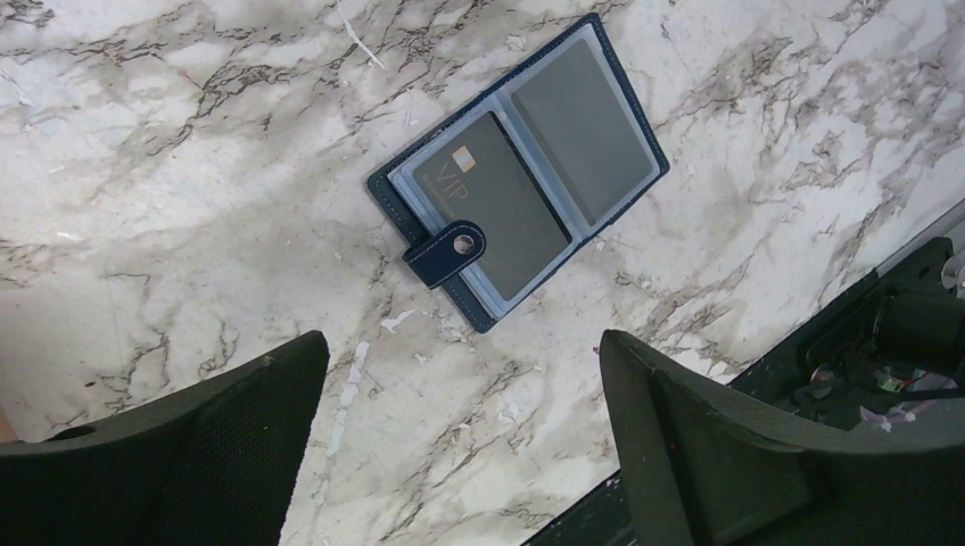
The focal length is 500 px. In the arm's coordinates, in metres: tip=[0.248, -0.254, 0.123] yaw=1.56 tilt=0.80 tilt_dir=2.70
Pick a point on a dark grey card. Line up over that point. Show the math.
Dark grey card: at (577, 120)
Where the gripper would land: (382, 283)
Error right in the picture: about 0.104 m
Error up in the picture: about 0.084 m
Picture right, in the arm's axes = (cos(yaw), sin(yaw)) = (cos(1.56), sin(1.56)) = (0.011, 1.000)
Picture up, in the arm's axes = (-sin(yaw), cos(yaw)) = (-1.000, 0.011)
Move = error right * picture right + error up * picture up = 0.104 * (0.011, 1.000) + 0.084 * (-1.000, 0.011) = (-0.083, 0.105) m
Goal = tip + move = (0.248, -0.254) + (-0.083, 0.105) = (0.165, -0.149) m
Length of the move = sqrt((-0.083)^2 + 0.105^2) = 0.134 m
Lined up to begin with (within 0.02 m)? 0.134 >= 0.02, so no
